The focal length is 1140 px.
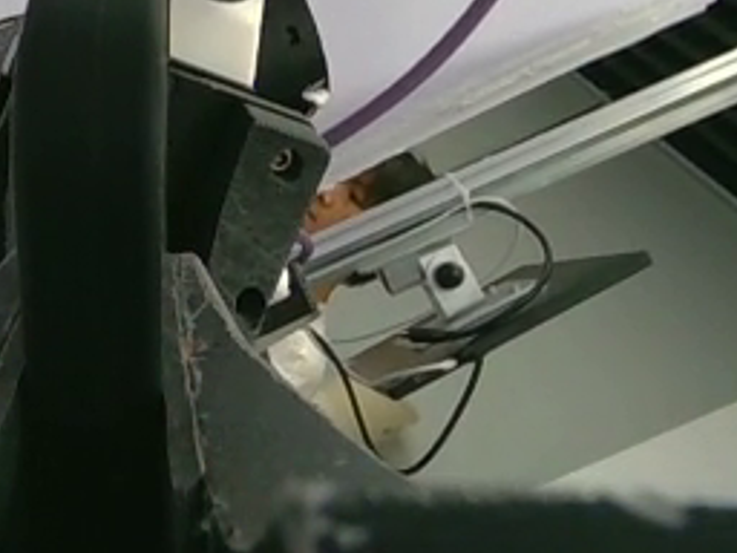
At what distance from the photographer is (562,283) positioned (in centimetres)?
87.7

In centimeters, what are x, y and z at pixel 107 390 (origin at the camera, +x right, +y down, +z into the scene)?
(-2.2, 1.0, 9.5)

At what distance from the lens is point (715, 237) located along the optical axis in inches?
141.78

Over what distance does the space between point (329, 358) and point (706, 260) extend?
9.174 feet

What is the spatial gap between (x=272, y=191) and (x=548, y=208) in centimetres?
361.0

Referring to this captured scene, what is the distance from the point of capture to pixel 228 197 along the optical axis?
0.251m

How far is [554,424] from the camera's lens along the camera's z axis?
3173 mm

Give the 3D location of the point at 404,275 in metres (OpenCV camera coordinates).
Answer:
(0.027, -0.003, 0.968)

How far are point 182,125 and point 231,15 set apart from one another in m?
0.037

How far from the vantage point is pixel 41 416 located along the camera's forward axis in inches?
3.74

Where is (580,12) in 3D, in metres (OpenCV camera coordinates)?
(0.187, -0.237, 1.042)

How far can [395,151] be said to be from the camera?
1.037 metres

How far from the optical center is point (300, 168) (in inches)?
10.25

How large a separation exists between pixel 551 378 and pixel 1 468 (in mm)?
3257

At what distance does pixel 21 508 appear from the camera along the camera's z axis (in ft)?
0.318

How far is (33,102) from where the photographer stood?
8.7cm
